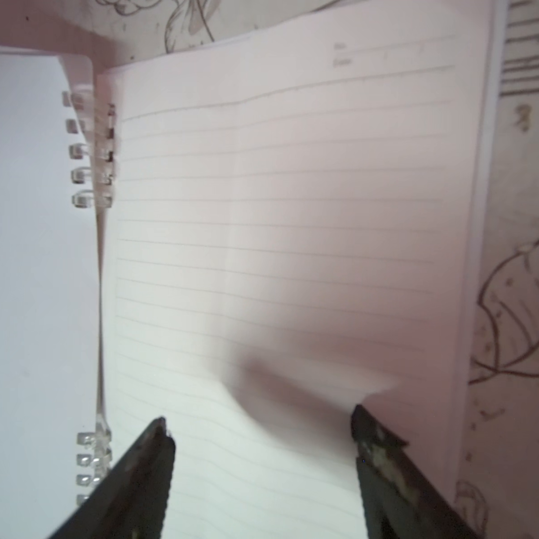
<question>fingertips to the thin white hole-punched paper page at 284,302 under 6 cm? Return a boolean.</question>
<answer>true</answer>
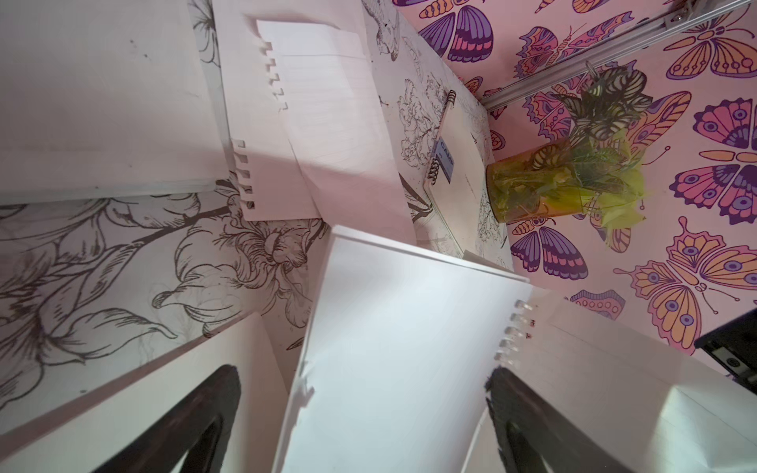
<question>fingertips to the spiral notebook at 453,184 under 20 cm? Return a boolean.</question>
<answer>false</answer>
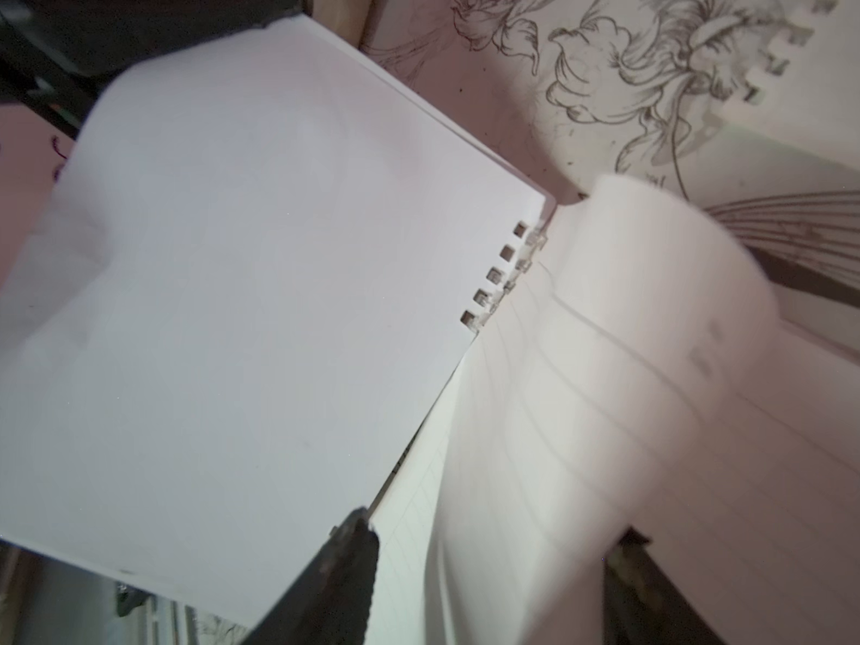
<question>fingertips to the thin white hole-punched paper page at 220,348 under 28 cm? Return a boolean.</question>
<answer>true</answer>
